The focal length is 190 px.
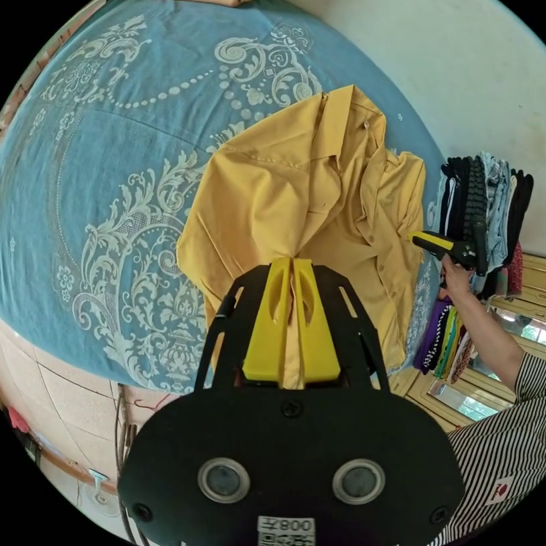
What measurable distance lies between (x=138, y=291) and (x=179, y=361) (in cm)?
15.1

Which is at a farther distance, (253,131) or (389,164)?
(389,164)

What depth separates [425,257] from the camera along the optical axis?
23.19 inches

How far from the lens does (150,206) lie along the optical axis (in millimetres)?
251

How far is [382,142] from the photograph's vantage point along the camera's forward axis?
13.60 inches

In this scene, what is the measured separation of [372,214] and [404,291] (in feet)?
1.00

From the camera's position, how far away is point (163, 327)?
0.979 feet

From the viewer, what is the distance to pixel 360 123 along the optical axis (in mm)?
323

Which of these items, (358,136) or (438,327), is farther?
(438,327)

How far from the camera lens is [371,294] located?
477mm

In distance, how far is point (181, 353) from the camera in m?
0.32

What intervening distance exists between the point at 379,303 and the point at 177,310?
1.718 ft

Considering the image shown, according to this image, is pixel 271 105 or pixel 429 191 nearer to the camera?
pixel 271 105

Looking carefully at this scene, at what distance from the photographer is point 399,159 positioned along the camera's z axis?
1.266 feet

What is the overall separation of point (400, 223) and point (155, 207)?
59.1 centimetres

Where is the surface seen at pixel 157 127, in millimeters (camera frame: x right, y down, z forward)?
(-196, -233, 216)

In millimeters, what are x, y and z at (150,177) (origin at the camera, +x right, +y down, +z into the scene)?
(-198, -147, 239)

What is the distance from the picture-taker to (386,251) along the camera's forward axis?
0.45 m

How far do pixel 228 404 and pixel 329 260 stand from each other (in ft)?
1.23

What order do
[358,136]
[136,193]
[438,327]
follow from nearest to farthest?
[136,193], [358,136], [438,327]

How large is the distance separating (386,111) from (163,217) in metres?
0.65

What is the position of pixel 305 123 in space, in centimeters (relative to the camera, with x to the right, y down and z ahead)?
(5.4, -28.2, 28.3)

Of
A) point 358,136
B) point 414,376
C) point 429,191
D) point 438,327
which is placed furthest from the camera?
point 414,376
